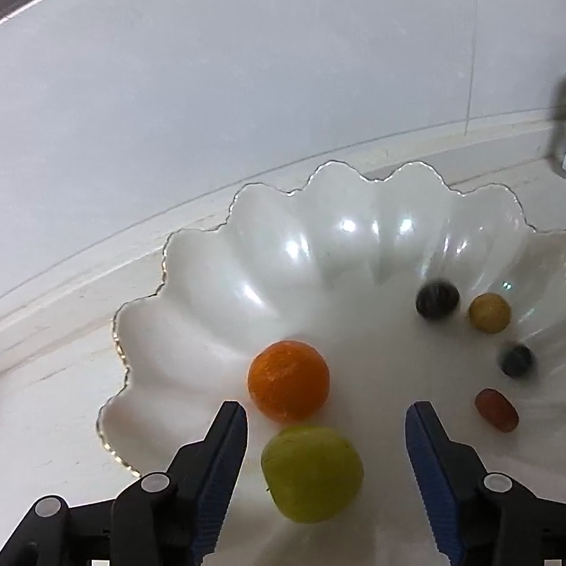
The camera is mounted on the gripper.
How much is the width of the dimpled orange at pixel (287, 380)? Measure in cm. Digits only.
4.5

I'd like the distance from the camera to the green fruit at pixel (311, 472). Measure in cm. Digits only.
15.4

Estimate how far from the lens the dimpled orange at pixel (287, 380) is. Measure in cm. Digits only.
19.5

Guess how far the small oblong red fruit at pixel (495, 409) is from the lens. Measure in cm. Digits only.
19.4

